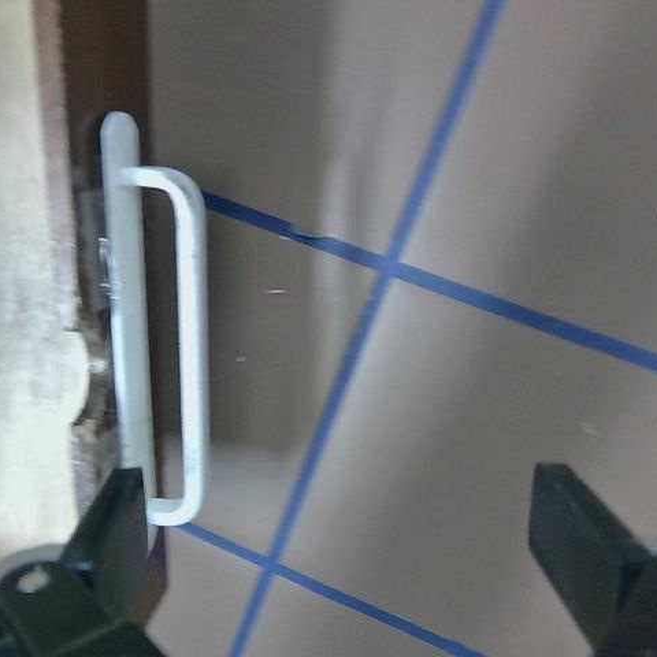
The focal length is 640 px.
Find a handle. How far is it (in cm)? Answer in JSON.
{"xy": [122, 177], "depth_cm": 25.4}
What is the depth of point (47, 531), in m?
0.359
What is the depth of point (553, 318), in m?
0.362
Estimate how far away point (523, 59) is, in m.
0.330
